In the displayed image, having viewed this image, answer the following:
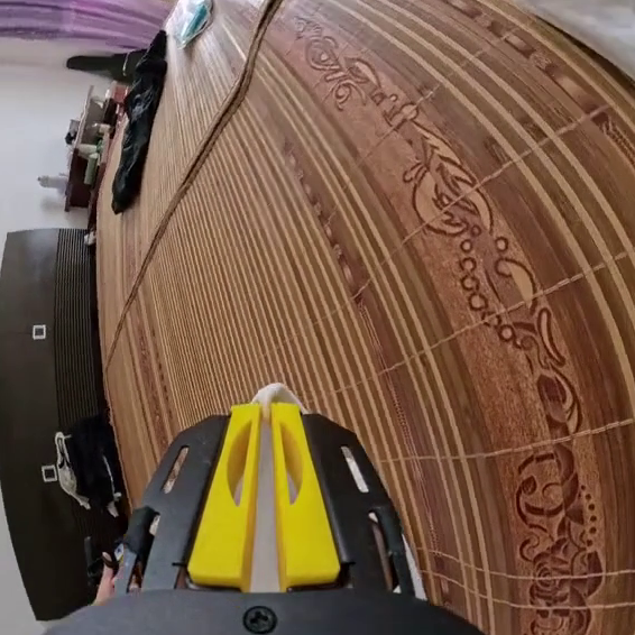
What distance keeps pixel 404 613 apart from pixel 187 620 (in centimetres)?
3.8

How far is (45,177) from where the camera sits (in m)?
1.402

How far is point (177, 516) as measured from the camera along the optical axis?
5.8cm

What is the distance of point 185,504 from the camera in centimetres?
6.2

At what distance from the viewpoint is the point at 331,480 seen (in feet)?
0.247

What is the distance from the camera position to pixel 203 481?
6.9cm

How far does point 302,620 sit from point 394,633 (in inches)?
0.64

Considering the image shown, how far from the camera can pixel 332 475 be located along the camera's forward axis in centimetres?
7.7

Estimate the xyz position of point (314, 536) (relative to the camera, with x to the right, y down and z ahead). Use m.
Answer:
(0.001, 0.048, 0.059)

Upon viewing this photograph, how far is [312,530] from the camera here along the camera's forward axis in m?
0.061

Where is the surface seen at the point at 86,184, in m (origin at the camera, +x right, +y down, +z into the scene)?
(-1.338, -0.869, 1.501)

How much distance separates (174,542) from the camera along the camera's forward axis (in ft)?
0.170

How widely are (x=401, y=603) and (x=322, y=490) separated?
3.6 cm

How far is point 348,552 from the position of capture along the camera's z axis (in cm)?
5.5

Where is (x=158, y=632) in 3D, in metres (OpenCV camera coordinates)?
(-0.024, 0.049, 0.029)
